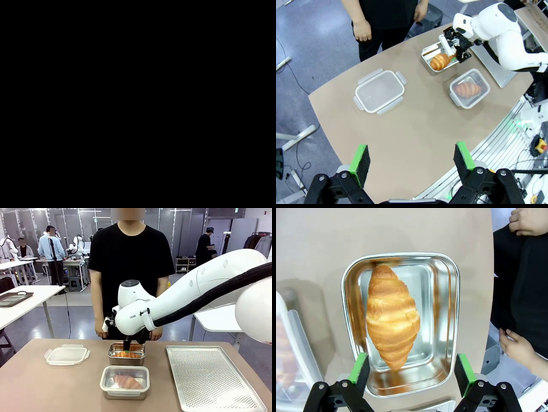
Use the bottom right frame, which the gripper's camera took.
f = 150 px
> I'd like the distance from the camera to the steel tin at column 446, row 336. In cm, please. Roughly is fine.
about 21cm
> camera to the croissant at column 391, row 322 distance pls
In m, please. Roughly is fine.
about 0.17m
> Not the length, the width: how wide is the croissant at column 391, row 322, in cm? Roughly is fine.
about 6cm
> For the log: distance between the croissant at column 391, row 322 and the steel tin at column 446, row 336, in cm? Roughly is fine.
about 8cm
